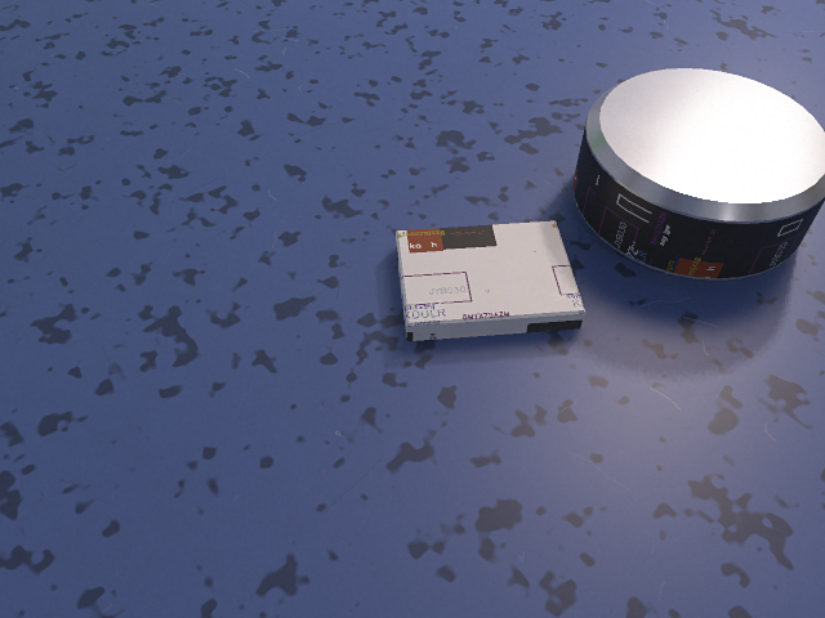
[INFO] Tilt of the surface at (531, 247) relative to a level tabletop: 0°
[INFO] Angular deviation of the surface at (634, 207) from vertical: 0°
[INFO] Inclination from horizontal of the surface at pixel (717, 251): 90°
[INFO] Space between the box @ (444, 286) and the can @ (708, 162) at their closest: 0.013 meters
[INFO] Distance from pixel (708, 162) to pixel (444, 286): 0.096 meters
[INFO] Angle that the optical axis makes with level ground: 49°
